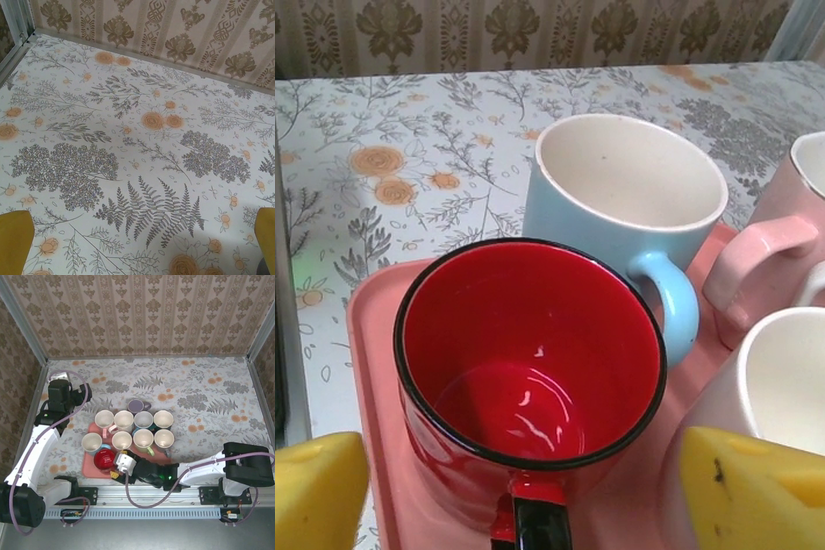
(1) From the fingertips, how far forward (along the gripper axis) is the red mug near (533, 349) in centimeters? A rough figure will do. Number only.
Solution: 10
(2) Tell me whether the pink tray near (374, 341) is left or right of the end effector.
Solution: left
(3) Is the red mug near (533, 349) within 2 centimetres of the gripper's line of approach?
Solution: nope
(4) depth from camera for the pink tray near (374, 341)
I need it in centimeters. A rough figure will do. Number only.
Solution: 23
